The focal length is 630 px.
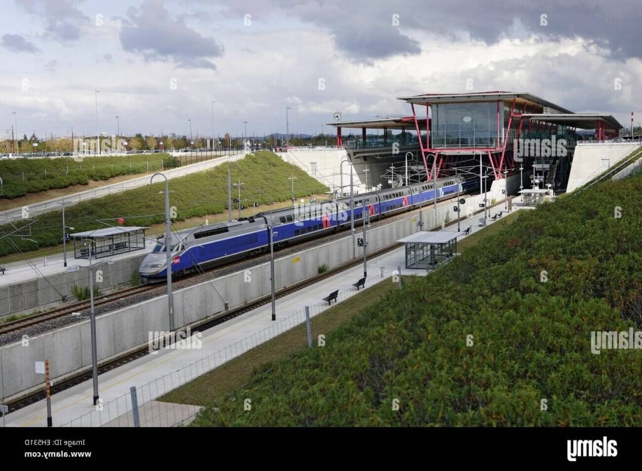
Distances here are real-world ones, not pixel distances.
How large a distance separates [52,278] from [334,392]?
2811 cm

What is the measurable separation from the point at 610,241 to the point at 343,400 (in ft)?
42.3

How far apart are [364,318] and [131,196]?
177ft

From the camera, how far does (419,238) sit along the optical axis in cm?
4400

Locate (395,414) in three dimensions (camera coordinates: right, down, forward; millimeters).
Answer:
(1396, 3363, 11898)

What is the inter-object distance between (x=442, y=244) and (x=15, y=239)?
34685 millimetres

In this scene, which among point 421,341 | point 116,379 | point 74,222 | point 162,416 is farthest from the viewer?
point 74,222

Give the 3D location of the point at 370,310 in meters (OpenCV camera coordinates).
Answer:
(1.66, 2.56, 21.42)

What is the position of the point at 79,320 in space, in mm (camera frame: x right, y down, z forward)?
(-11574, 4068, 30328)

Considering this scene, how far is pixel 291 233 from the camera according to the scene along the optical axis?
51062mm

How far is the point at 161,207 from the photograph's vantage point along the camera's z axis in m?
67.9

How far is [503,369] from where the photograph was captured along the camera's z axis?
13.1 metres

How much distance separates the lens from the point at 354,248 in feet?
160

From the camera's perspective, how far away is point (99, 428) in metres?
8.20

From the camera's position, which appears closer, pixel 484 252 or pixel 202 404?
pixel 202 404

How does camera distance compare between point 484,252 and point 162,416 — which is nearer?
point 162,416

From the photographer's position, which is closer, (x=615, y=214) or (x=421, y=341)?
(x=421, y=341)

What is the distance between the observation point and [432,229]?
6141cm

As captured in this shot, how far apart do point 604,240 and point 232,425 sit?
1488 centimetres

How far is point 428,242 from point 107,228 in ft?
82.8

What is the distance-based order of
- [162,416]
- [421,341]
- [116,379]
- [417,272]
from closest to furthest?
[421,341]
[162,416]
[116,379]
[417,272]

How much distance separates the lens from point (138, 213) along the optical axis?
6444 centimetres

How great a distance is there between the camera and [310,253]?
4203 centimetres
